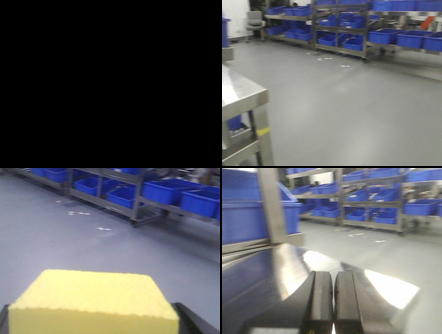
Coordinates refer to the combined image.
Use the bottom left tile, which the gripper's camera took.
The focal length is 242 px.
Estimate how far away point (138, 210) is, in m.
3.001
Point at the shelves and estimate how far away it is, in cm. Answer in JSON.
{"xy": [132, 173], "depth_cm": 305.6}
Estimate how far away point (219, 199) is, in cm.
235.7
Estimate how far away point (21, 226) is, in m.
2.714
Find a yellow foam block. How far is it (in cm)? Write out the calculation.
Position in the image: (92, 320)
Opposite edges: (9, 324), (178, 324)
Size in the image = 178 - 9 = 169 px
Physical size ≈ 5.4 cm
Depth = focal length * physical size / size in the image = 242 * 5.4 / 169 = 7.7 cm
